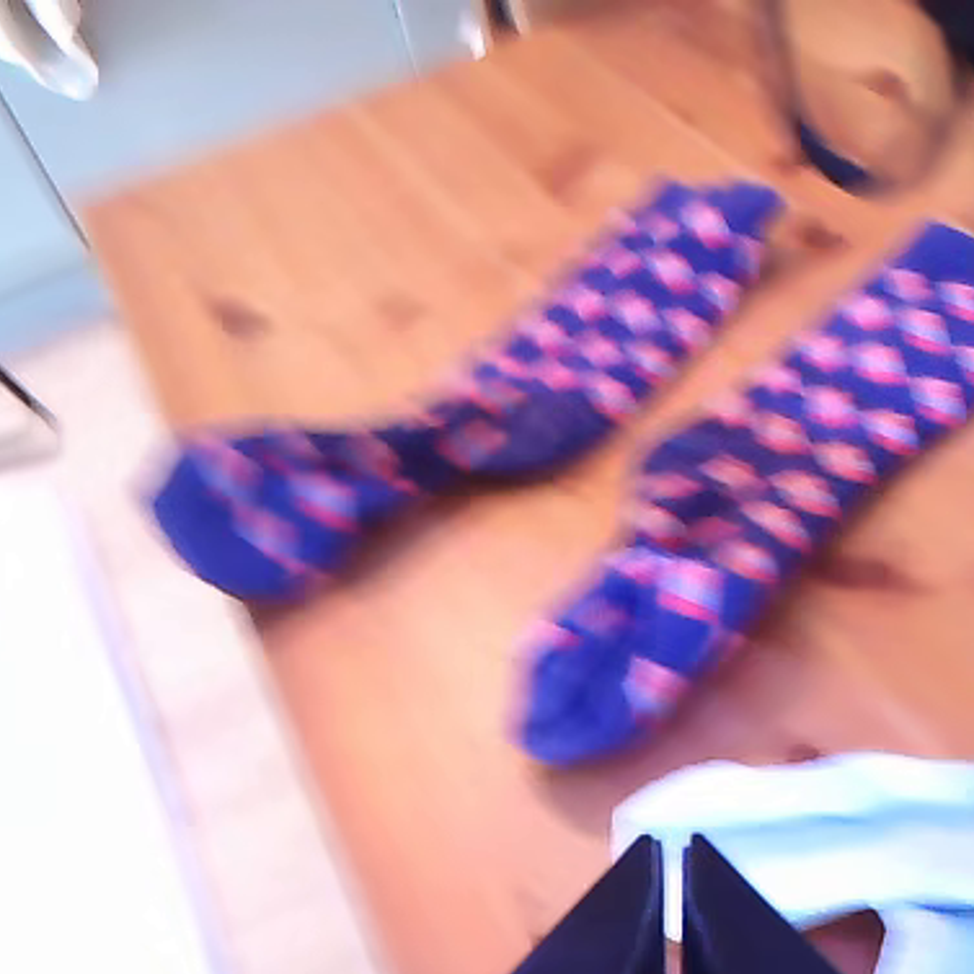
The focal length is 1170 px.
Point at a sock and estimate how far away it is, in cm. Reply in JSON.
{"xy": [264, 510], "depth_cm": 43.9}
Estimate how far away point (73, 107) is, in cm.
193.9
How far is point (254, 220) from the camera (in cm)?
65.8
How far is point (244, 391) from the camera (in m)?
0.546
